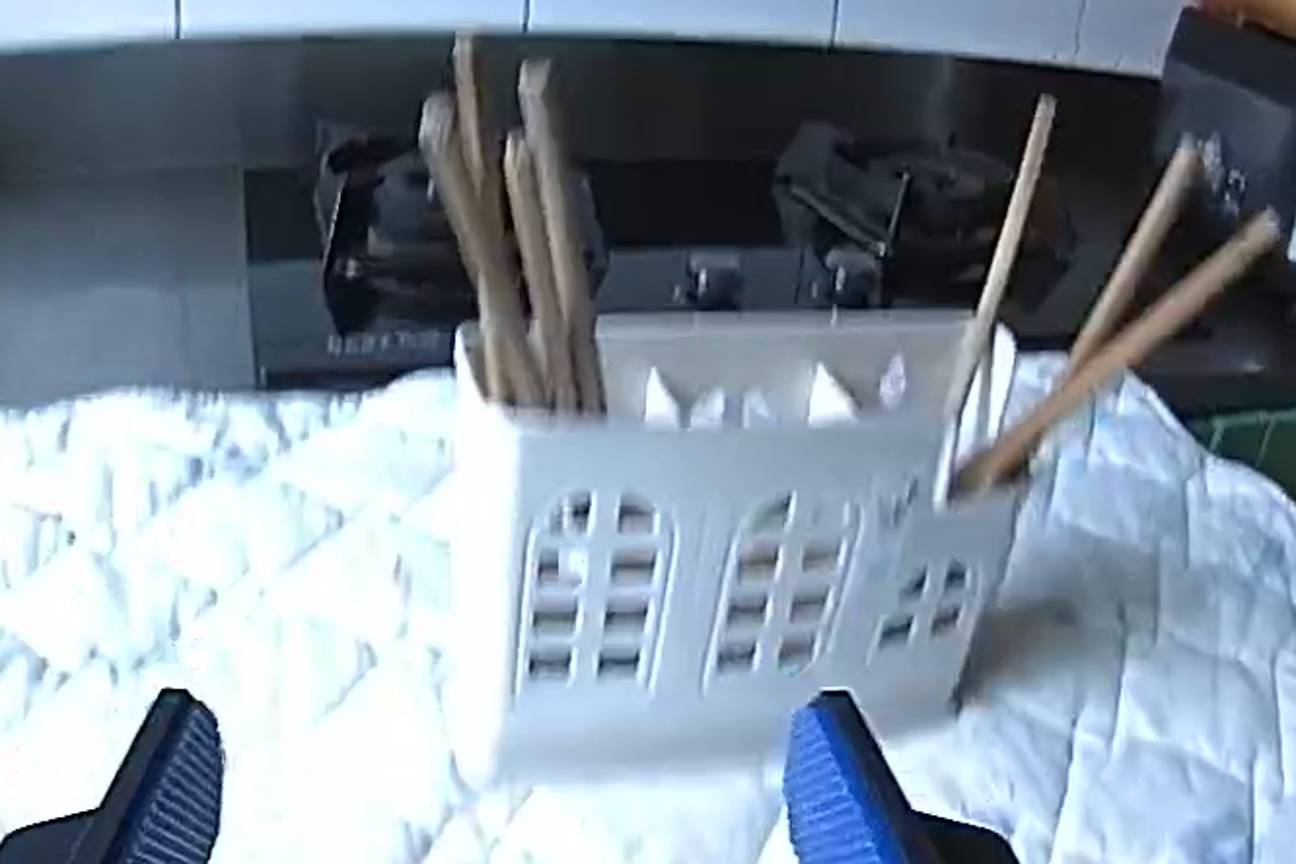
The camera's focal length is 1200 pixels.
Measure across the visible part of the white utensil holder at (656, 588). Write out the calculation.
Physical span ≈ 15.3 cm
Edge pixels: (730, 315), (733, 759)
Apparent span = √((733 - 730)² + (759 - 315)²) = 444 px
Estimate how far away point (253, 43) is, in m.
1.045
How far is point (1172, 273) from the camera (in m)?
0.970
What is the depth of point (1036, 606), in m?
0.498
